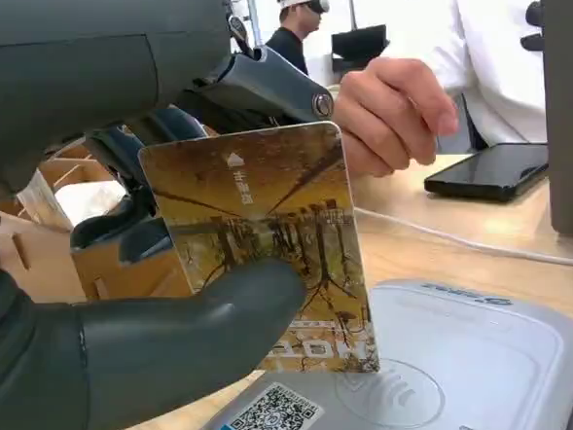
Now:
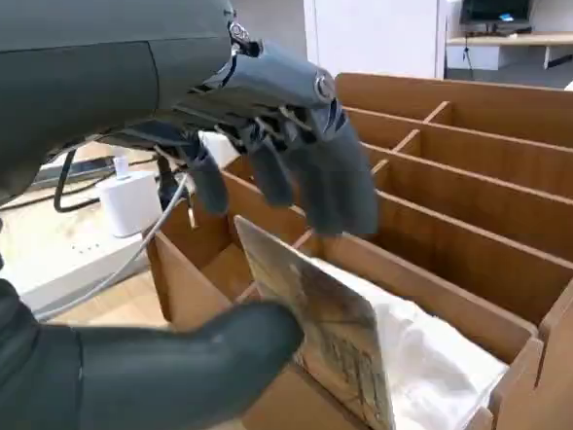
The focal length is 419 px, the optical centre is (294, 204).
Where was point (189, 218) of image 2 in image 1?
hidden
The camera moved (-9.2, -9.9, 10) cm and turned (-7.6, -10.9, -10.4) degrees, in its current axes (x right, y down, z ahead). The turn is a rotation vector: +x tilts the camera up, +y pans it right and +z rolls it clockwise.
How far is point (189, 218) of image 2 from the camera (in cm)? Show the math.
Same point in image 1: hidden, so can't triangulate
Depth ≈ 25.8 cm
